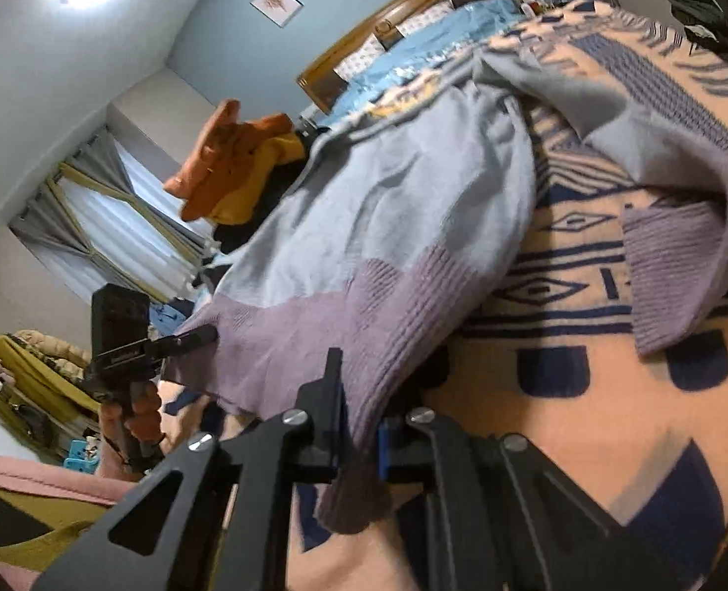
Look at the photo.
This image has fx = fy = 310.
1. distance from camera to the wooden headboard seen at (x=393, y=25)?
149.1 cm
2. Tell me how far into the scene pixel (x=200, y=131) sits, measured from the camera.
238.6 cm
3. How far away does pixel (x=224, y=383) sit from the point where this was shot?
22.9 cm
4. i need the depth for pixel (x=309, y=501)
14.5 cm
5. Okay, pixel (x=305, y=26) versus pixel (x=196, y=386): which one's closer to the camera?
Pixel (x=196, y=386)
